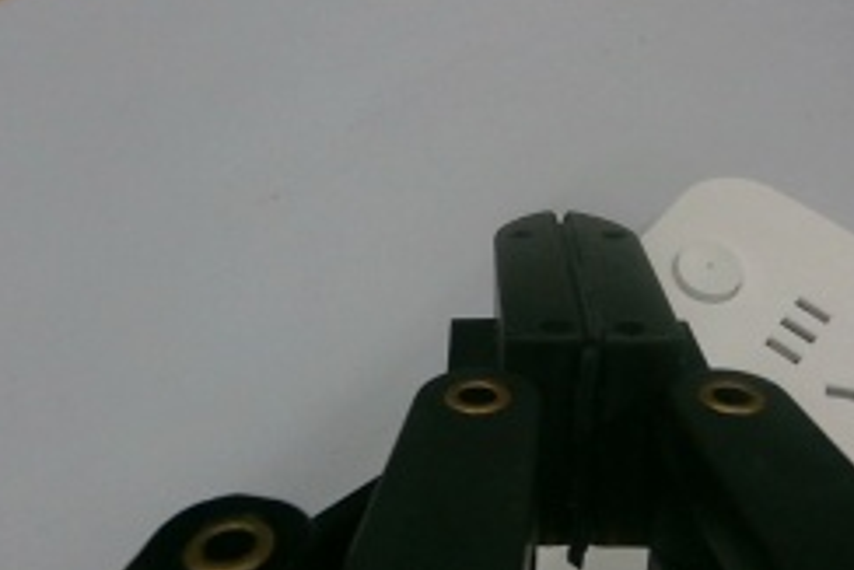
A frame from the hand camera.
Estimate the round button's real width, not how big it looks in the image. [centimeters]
1.4 cm.

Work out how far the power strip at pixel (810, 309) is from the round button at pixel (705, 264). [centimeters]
2.4 cm.

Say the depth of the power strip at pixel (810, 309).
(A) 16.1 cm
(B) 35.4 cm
A

